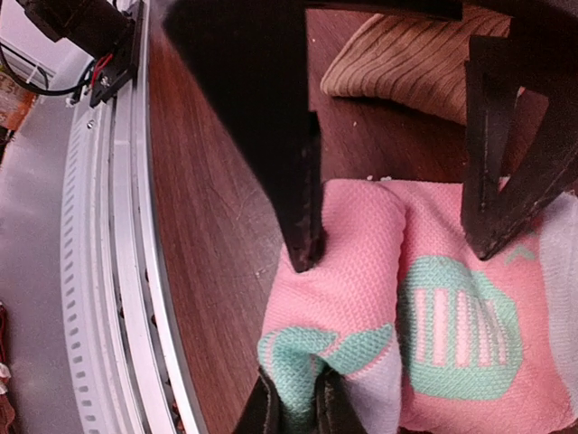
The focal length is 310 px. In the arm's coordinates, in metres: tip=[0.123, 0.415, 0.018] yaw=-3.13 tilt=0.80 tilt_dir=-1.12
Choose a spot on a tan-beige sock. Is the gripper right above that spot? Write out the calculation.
Tan-beige sock: pixel (406, 61)
Spot straight below the gripper: (298, 379)
Error right in the image ≈ 0.049 m
Error up in the image ≈ 0.117 m
Image right, in the arm's axes = (cos(yaw), sin(yaw)) = (cos(-3.13), sin(-3.13)) = (-1.000, -0.012)
Image up, in the arm's axes = (-sin(yaw), cos(yaw)) = (0.012, -1.000)
Move = error right * image right + error up * image up = 0.049 * (-1.000, -0.012) + 0.117 * (0.012, -1.000) = (-0.048, -0.118) m
Goal = tip + move = (0.123, 0.415) + (-0.048, -0.118) = (0.075, 0.297) m
Length of the move = sqrt((-0.048)^2 + (-0.118)^2) = 0.127 m
Lined up (within 0.02 m)? 0.127 >= 0.02, so no
